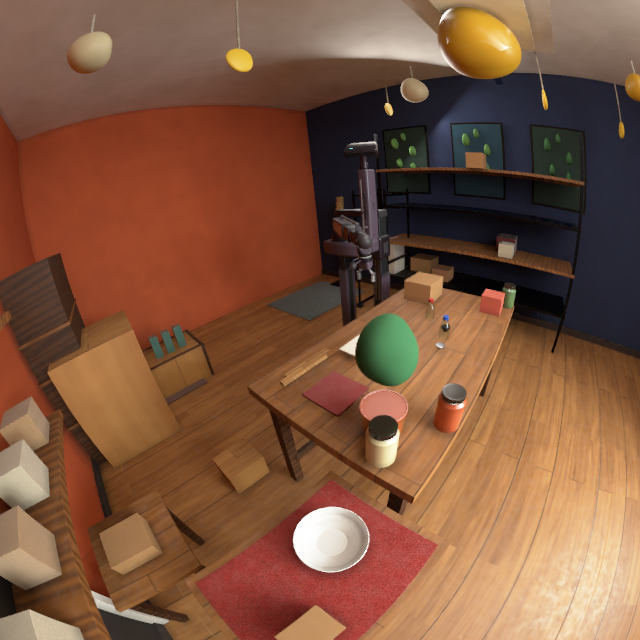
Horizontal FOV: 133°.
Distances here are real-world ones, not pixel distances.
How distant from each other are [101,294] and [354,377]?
3142mm

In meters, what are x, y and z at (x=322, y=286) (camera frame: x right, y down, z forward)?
(0.042, -0.557, 4.573)

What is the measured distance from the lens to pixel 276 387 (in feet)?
3.876

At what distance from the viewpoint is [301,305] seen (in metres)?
3.948

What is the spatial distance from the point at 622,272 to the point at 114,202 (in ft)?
19.305

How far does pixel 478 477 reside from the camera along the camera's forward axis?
4.388ft

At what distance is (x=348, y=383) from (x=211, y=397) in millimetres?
1682

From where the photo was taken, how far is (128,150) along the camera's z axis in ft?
7.513

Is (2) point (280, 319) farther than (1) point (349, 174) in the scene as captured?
No

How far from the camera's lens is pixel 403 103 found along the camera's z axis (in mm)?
2787

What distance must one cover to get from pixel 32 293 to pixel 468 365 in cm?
251.8

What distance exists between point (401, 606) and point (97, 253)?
12.377ft

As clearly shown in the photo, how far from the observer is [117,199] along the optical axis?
7.921 ft

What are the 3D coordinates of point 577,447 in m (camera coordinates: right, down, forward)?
(1.891, 0.936, 1.240)

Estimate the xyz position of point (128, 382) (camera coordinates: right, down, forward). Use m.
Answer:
(-1.338, 0.437, 1.576)

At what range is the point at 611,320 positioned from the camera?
1.962 meters

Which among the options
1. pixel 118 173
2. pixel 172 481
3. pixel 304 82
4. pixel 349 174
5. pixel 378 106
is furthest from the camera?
pixel 349 174

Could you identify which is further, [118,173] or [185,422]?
[118,173]

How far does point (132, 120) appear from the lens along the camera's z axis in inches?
85.11

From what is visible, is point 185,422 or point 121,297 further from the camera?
point 121,297

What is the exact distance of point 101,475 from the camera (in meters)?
1.452

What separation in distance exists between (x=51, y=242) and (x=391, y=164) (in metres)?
4.405

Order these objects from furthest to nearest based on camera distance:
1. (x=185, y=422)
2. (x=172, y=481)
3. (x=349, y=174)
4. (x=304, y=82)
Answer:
(x=349, y=174) > (x=304, y=82) > (x=185, y=422) > (x=172, y=481)
